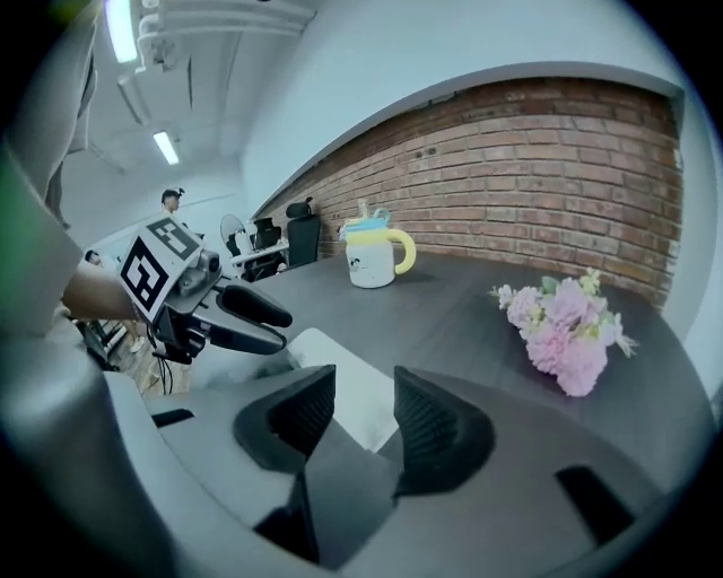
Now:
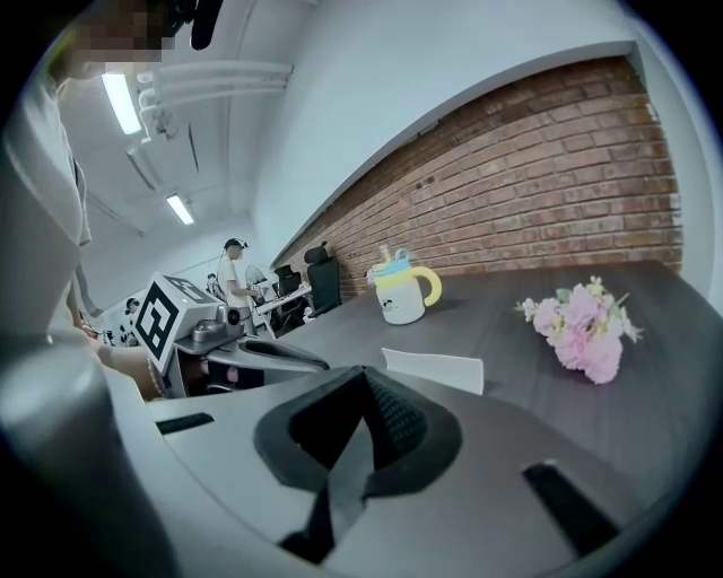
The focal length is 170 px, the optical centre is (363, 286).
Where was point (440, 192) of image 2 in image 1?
[438, 166]
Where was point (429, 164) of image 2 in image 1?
[434, 134]
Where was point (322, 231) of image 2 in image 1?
[309, 187]
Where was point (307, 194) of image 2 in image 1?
[301, 144]
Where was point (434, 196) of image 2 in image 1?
[432, 169]
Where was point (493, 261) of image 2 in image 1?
[477, 248]
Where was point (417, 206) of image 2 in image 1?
[412, 175]
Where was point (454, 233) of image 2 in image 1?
[444, 211]
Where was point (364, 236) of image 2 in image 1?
[351, 198]
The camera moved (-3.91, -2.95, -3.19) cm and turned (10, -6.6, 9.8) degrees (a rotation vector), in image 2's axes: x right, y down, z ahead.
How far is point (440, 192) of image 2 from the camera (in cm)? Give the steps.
Match in image 1: (438, 166)
Lens distortion: too large to triangulate
Estimated depth ≈ 70.8 cm
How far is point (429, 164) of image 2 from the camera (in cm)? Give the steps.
Match in image 1: (434, 134)
Lens distortion: too large to triangulate
Estimated depth ≈ 68.0 cm
